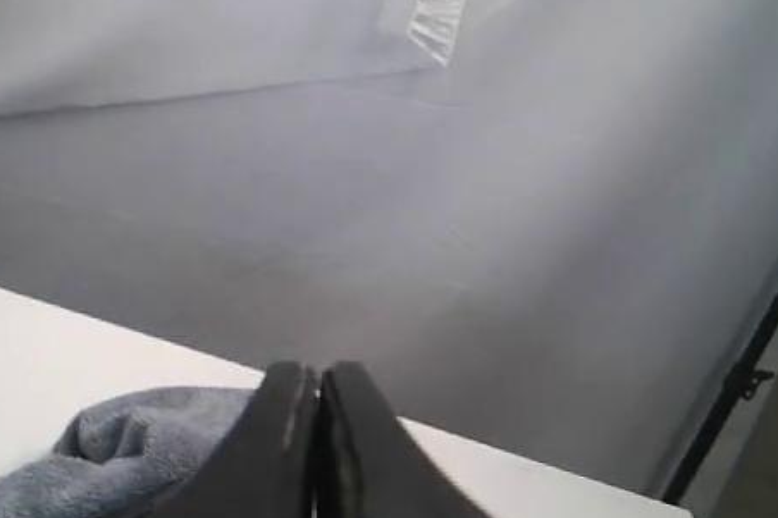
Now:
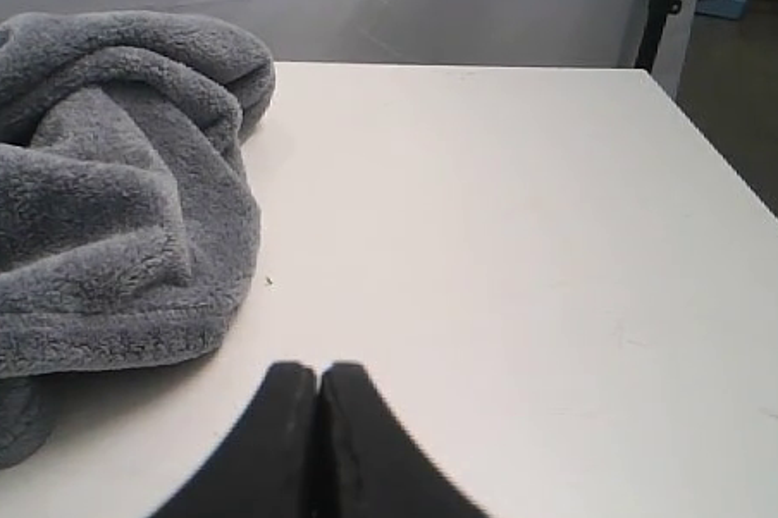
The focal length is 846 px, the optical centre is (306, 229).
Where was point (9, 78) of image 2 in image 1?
[133, 488]
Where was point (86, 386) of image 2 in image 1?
out of view
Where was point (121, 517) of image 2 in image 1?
out of view
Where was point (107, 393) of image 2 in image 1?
out of view
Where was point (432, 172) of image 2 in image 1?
out of view
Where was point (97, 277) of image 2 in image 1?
out of view
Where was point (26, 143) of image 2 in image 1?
out of view
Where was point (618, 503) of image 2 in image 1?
out of view
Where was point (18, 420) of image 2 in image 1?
out of view
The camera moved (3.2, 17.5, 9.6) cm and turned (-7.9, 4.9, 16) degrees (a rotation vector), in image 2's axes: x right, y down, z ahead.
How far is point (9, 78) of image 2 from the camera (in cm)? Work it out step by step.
In image 1: (133, 488)
Lens distortion: small
Without the rotation = (133, 488) rotated by (7.9, -4.9, -16) degrees = (126, 416)
Shift in y = 416 - 78 = 338 px
Pixels from centre = 416 - 229 = 187 px
Depth = (focal length · move down - pixels from centre · move ahead) / shift = (846 · 17.5 - 187 · 9.6) / 338 = (14805 - 1795.2) / 338 = 13009.8 / 338 = 38.5 cm
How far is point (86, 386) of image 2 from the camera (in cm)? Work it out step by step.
In image 1: out of view, so can't triangulate
Estimated depth ≈ 36.2 cm
